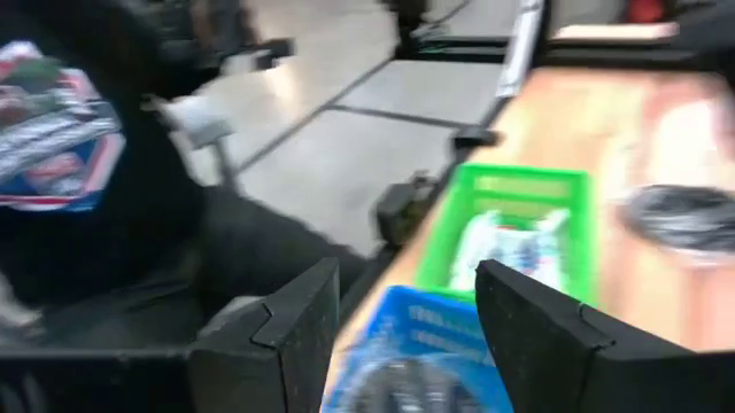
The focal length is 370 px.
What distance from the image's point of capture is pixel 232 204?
785 millimetres

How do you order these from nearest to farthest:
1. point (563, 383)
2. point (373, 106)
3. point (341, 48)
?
1. point (563, 383)
2. point (373, 106)
3. point (341, 48)

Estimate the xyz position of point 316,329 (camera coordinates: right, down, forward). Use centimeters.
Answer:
(-1.1, 2.6, 7.8)

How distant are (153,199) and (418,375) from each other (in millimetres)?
601

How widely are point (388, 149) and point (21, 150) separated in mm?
1651

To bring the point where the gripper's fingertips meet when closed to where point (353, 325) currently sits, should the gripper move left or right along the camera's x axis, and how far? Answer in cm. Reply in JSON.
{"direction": "left", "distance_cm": 2.4}

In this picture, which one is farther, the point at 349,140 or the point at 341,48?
the point at 341,48

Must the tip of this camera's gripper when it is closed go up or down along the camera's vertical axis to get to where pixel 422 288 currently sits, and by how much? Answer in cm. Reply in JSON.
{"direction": "down", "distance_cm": 3.8}

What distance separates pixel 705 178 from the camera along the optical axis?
35.2 centimetres

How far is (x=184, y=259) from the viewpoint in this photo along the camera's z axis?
707 mm

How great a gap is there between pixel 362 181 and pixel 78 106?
137.4 cm

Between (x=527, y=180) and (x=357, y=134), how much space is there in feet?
6.242

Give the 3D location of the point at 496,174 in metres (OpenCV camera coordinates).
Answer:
(0.119, -0.031, 0.344)

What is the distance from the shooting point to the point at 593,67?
552 mm

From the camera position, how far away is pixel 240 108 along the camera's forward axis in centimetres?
283.4

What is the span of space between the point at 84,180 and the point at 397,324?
510 mm

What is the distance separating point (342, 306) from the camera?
0.326 m

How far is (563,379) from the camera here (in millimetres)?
64

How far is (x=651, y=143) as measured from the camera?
404mm

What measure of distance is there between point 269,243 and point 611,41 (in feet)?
2.288

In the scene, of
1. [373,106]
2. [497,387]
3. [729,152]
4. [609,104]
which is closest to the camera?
[497,387]

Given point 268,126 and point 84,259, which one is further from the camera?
point 268,126

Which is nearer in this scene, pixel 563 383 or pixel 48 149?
pixel 563 383

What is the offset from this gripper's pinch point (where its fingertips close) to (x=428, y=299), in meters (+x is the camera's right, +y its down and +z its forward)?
(0.030, 0.044, 0.143)

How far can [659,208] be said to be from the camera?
1.092ft

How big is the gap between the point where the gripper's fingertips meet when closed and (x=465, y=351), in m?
0.181

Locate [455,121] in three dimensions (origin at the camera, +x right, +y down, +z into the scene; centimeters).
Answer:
(48.4, -48.9, 207.5)
